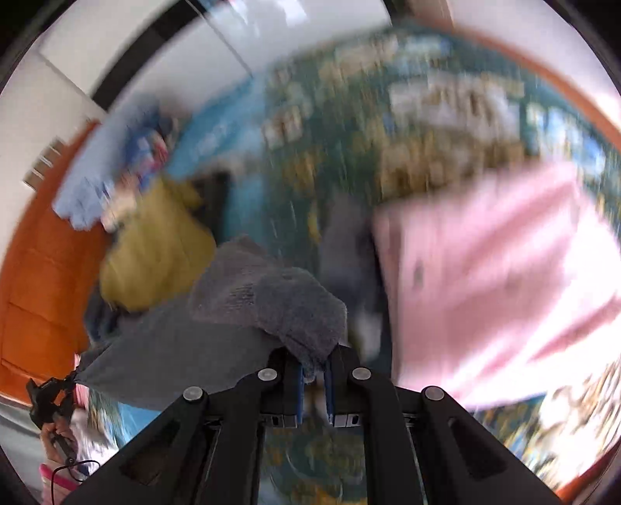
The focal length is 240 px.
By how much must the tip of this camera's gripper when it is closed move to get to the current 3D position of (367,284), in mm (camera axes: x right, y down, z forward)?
(67, -16, 145)

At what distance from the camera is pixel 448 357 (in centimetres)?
13.8

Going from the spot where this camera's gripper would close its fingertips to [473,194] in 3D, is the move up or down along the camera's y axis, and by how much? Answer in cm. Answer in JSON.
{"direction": "up", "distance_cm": 10.0}

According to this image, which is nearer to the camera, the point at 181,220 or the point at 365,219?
the point at 365,219

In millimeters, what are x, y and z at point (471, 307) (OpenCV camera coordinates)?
(119, 30, 144)

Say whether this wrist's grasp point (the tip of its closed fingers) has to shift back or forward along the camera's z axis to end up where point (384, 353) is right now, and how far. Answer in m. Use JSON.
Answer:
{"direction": "forward", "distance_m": 0.104}

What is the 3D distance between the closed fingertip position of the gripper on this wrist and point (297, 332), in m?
0.026

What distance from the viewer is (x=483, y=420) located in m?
0.151

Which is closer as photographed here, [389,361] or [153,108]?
[389,361]

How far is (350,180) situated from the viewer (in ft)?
1.166

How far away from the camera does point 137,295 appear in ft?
1.496

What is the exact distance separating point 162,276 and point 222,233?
0.159 metres

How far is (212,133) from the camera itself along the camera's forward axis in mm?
785

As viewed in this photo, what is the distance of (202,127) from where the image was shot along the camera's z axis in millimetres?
914

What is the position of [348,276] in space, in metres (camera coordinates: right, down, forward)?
(0.047, 0.011, 0.283)

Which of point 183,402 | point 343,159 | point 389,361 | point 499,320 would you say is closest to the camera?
point 183,402

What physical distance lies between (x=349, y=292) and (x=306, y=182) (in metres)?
0.221

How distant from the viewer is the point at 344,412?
0.066 meters

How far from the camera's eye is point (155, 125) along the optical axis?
90.3cm

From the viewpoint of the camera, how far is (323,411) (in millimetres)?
232

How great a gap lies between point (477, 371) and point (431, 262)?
94 millimetres

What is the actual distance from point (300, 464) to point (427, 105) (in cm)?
63.0

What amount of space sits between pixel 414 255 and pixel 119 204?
4.075 ft

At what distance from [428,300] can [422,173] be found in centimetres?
22.3

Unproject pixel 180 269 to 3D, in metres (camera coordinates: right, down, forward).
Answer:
(-0.245, 0.006, 0.408)

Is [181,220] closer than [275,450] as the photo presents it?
No

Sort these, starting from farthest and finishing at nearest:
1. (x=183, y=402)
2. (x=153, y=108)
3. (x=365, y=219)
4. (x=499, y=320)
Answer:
(x=153, y=108) → (x=365, y=219) → (x=499, y=320) → (x=183, y=402)
